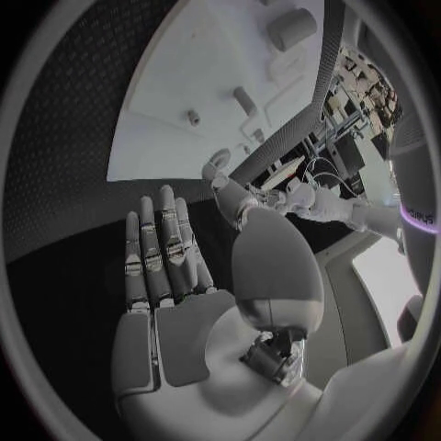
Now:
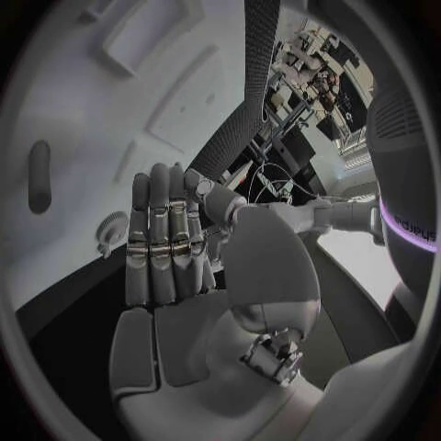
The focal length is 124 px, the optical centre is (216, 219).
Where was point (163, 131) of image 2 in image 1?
[269, 111]
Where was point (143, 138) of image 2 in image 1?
[261, 111]
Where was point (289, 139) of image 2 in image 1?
[342, 145]
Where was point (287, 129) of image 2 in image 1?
[341, 133]
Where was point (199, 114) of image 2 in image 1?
[286, 107]
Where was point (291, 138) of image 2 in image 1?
[344, 144]
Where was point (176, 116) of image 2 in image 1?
[277, 105]
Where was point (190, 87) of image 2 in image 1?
[288, 93]
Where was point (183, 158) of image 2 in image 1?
[268, 132]
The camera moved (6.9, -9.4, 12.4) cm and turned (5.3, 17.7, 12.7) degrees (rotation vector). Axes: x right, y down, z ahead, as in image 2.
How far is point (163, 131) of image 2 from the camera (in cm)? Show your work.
Same point in image 1: (269, 111)
Lens distortion: too large to triangulate
Depth by eye ≈ 13.5 cm
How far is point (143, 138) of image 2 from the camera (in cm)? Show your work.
Same point in image 1: (261, 111)
Lens distortion: too large to triangulate
Depth by eye ≈ 11.9 cm
